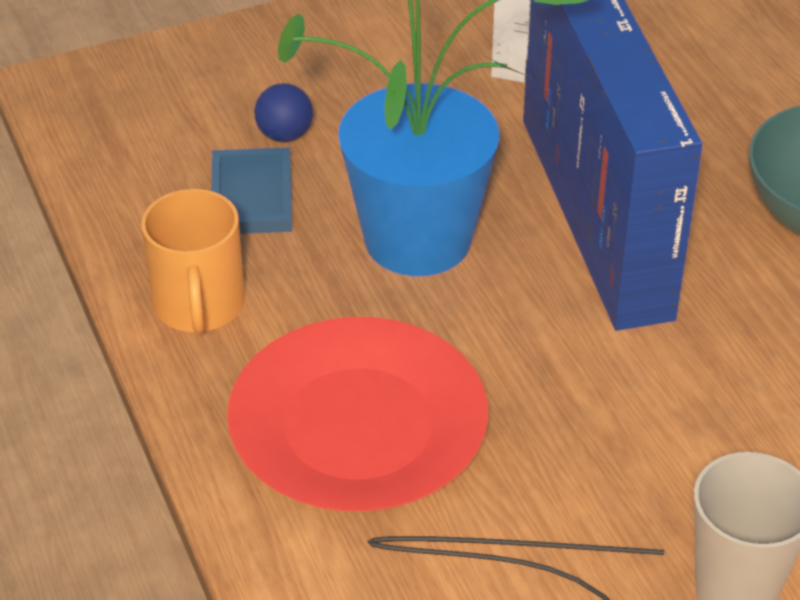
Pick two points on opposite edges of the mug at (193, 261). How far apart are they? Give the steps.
Real span ≈ 7.9 cm
Edge pixels: (147, 267), (240, 255)
Span in pixels = √((240 - 147)² + (267 - 255)²) = 94 px
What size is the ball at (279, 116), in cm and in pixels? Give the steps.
Real span ≈ 5.5 cm
Edge pixels: (263, 133), (304, 92)
Span in pixels = √((304 - 263)² + (133 - 92)²) = 58 px
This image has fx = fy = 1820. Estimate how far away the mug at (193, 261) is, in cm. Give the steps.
Distance = focal length · real span / span in pixels = 1820 · 7.9 / 94 = 153.0 cm
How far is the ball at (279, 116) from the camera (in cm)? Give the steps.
Distance = focal length · real span / span in pixels = 1820 · 5.5 / 58 = 172.6 cm
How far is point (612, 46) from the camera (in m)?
1.532
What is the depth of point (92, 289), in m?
1.613
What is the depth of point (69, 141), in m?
1.759
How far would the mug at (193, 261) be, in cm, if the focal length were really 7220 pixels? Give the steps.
Distance = focal length · real span / span in pixels = 7220 · 7.9 / 94 = 606.8 cm
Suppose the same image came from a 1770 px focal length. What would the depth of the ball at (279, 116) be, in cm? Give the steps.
Distance = focal length · real span / span in pixels = 1770 · 5.5 / 58 = 167.8 cm
